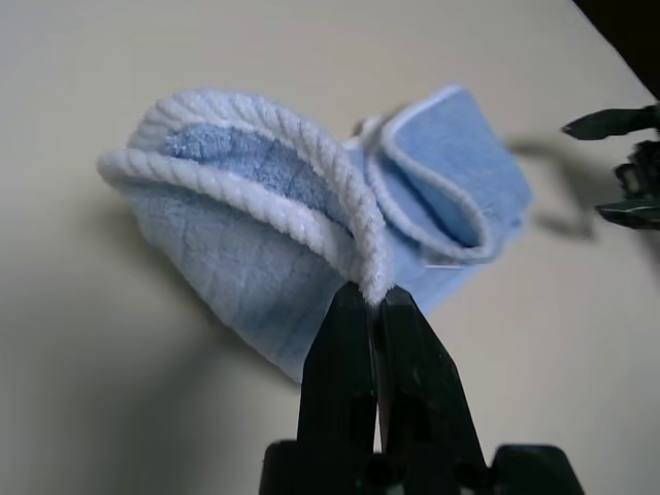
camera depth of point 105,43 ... 0.25 meters
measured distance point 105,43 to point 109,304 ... 0.16 meters
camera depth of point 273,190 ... 0.13 meters
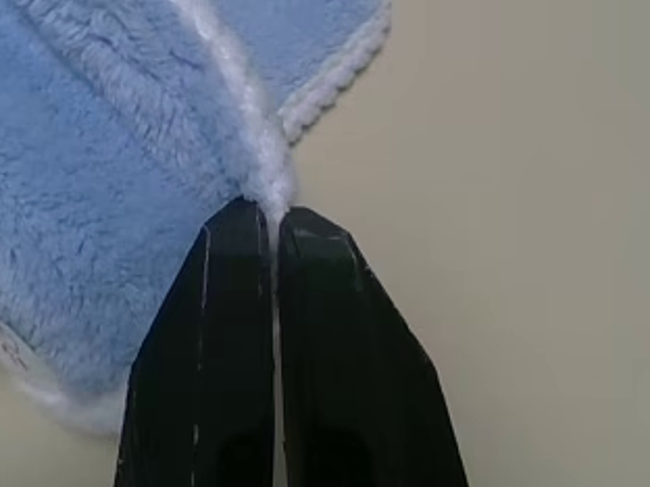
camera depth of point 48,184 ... 0.14 meters
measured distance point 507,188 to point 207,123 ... 0.10 meters
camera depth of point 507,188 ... 0.22 meters
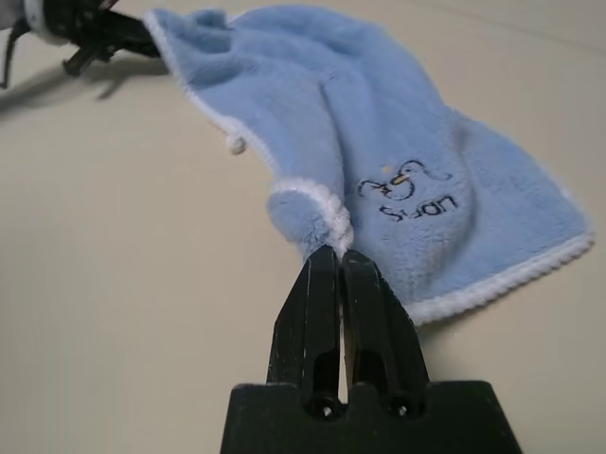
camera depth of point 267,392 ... 0.07 meters
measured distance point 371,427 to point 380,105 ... 0.23 meters
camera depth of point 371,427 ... 0.06 meters
